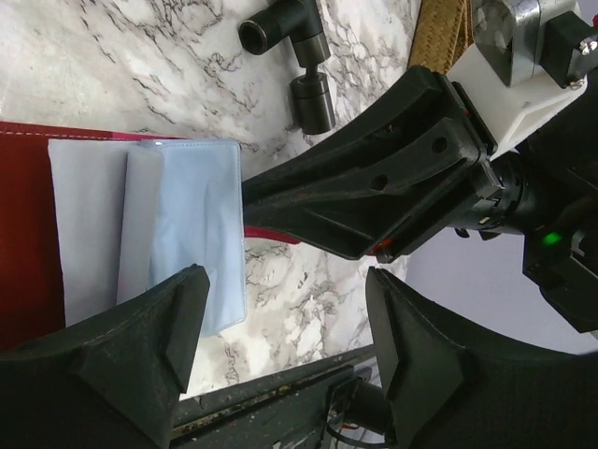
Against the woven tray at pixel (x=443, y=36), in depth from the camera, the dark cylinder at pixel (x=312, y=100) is closer.
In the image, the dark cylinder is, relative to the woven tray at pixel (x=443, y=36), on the left.
